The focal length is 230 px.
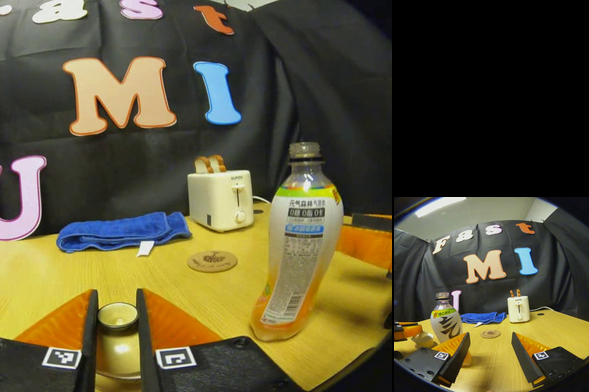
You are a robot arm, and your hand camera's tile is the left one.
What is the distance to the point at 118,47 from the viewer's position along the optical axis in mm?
625

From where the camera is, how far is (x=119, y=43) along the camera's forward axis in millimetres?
625

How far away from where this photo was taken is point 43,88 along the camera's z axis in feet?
1.74

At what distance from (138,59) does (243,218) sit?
0.70 m

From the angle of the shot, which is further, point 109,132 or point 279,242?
point 109,132

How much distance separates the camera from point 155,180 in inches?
28.81

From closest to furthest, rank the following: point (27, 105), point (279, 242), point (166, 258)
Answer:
point (279, 242), point (166, 258), point (27, 105)

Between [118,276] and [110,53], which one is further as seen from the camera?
[110,53]

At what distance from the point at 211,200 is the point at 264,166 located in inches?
15.09

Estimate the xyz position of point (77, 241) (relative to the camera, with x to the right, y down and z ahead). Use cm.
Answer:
(-28.0, 13.0, 47.2)

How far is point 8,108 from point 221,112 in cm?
78.2

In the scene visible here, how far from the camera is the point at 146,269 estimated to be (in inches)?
14.47

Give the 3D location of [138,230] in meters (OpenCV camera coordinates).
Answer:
(-0.145, 0.102, 0.555)

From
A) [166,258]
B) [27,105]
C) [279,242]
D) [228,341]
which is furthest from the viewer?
[27,105]

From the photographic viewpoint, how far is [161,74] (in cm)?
70.5

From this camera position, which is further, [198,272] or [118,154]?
[118,154]

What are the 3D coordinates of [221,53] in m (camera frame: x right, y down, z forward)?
(0.184, -0.711, 0.825)

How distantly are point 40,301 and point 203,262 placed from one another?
27.6 centimetres

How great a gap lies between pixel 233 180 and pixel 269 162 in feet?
1.15

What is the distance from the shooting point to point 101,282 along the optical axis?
1.019 feet

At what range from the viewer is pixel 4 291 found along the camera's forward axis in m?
0.22

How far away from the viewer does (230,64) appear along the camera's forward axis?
0.84 m

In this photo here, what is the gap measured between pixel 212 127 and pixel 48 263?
73.5 centimetres
